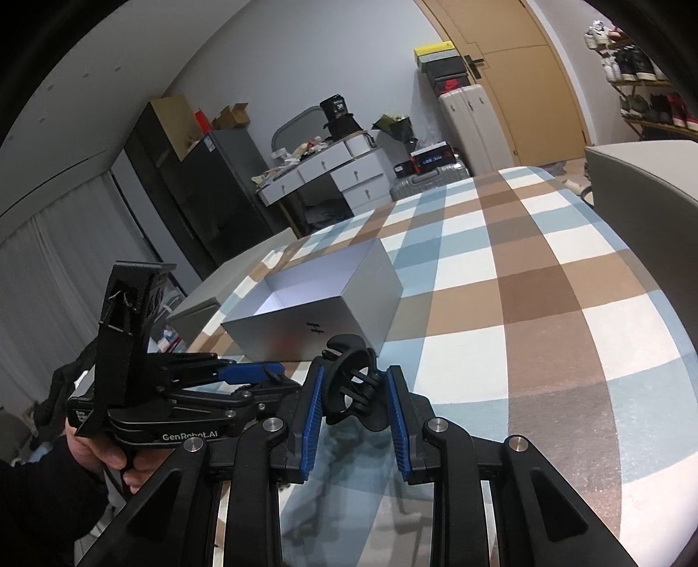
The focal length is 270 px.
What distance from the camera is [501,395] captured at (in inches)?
5.28

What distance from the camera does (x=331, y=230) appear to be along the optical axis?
686mm

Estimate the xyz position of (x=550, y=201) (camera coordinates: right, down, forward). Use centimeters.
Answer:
(26.1, -13.7, 27.4)

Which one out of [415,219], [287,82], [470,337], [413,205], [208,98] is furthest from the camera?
[208,98]

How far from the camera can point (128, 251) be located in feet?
7.732

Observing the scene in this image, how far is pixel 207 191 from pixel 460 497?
252.2 centimetres

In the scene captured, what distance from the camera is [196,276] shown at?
2696 mm

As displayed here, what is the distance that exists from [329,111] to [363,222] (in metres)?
1.380

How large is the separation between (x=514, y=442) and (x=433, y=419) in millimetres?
28

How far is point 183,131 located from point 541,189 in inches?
114.08

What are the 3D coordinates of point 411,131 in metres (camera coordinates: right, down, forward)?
(0.387, -1.219, 1.605)

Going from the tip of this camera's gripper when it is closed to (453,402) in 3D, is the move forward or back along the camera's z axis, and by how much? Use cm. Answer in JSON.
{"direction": "forward", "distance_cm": 1.9}

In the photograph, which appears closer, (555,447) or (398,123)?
(555,447)

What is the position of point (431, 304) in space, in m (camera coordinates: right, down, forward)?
(0.068, 0.001, 0.238)

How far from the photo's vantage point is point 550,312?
0.158m

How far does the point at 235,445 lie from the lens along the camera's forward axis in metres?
0.069

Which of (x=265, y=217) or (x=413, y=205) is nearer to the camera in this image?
(x=413, y=205)

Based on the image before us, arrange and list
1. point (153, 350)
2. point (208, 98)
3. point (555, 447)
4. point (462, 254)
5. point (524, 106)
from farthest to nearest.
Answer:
1. point (208, 98)
2. point (524, 106)
3. point (153, 350)
4. point (462, 254)
5. point (555, 447)

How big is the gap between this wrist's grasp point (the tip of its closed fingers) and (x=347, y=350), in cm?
1.5

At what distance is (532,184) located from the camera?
1.140ft

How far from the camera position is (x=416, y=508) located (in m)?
0.104

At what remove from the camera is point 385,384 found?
0.118 m

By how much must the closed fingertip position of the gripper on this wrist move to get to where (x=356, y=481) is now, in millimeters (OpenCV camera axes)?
(-1, 68, 4)

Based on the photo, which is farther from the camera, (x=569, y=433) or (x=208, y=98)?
(x=208, y=98)

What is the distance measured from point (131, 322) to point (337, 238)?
513 millimetres

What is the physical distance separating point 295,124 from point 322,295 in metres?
2.142

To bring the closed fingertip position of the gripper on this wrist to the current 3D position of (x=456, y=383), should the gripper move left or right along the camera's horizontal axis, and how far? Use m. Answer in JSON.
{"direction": "right", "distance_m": 0.063}
